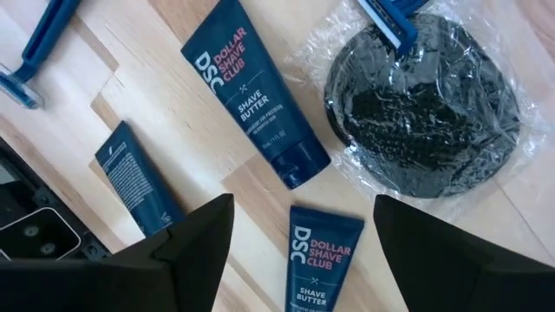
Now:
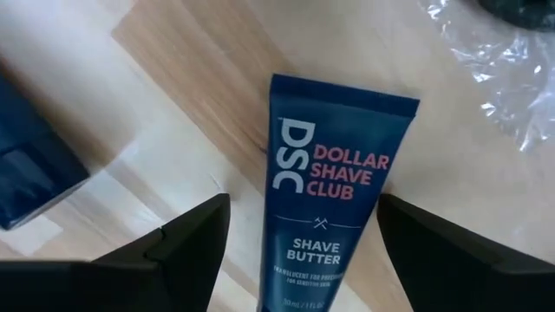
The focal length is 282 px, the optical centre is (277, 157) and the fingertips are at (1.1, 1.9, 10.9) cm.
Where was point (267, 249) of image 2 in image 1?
[288, 292]
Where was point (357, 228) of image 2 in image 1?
[335, 285]
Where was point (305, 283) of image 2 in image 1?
out of view
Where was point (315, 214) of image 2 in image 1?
[311, 275]
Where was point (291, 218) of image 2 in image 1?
[299, 276]
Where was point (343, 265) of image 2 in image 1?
[330, 306]
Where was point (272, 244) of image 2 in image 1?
[290, 290]
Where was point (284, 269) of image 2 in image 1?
[295, 304]
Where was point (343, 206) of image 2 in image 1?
[327, 273]
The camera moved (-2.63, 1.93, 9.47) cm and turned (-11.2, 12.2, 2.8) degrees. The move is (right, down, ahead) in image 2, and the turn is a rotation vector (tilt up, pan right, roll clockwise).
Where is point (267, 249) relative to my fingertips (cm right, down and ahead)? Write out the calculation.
Match in image 1: (288, 292)
Lens distortion: small
Corrected for the turn = (288, 292) rotated by (11.2, -12.2, -2.8) degrees = (234, 231)
Shift in x = 234 - 267 = -33 px
Pixels from centre = 234 - 277 = -43 px
Depth = (focal length × move right - pixels from centre × move ahead) / shift = (282 × (-2.63) - (-43) × 9.47) / (-33) = (-741.66 - (-407.21)) / (-33) = -334.45 / (-33) = 10.1 cm
Right of the camera = (x - centre x) × depth / focal length = (267 - 277) × 10.1 / 282 = -0.4 cm
Down from the camera = (y - centre y) × depth / focal length = (249 - 157) × 10.1 / 282 = 3.3 cm
Offset = (right, down, depth) - fingertips = (-0.4, 3.3, 10.1) - (1.1, 1.9, 10.9) = (-1.5, 1.4, -0.8) cm
Would the fingertips close on that exact spot? maybe
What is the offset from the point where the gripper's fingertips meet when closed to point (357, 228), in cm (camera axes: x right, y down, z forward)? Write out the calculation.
Match in image 1: (335, 285)
Lens distortion: small
Corrected for the turn = (335, 285) rotated by (11.2, -12.2, -2.8) degrees = (277, 220)
Shift in x = 277 - 357 = -80 px
Pixels from centre = 277 - 277 = 0 px
Depth = (focal length × move right - pixels from centre × move ahead) / shift = (282 × (-2.63) - 0 × 9.47) / (-80) = (-741.66 - 0) / (-80) = -741.66 / (-80) = 9.3 cm
Right of the camera = (x - centre x) × depth / focal length = (357 - 277) × 9.3 / 282 = 2.6 cm
Down from the camera = (y - centre y) × depth / focal length = (228 - 157) × 9.3 / 282 = 2.3 cm
Offset = (right, down, depth) - fingertips = (2.6, 2.3, 9.3) - (1.1, 1.9, 10.9) = (1.5, 0.4, -1.6) cm
Would the fingertips close on that exact spot? yes
